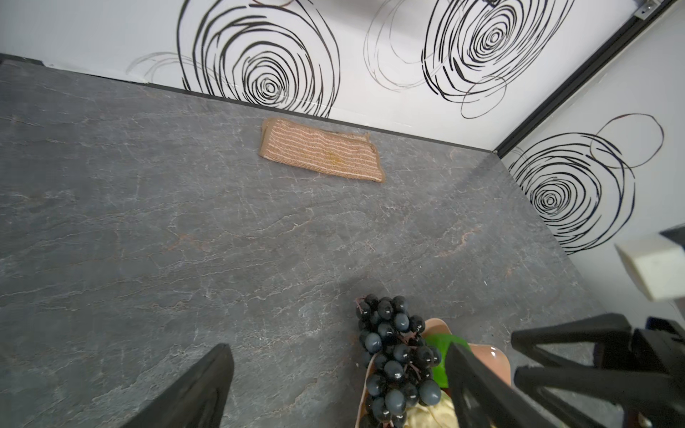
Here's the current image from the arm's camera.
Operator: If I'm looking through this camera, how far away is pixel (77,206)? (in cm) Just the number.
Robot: 28.8
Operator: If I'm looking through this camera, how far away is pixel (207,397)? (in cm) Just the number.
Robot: 7.7
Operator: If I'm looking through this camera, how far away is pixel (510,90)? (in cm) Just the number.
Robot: 64.7
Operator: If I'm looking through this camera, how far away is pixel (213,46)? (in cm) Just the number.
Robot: 44.5
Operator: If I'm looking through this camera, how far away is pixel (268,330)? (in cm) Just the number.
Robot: 28.9
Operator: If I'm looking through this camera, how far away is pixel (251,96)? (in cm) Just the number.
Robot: 52.2
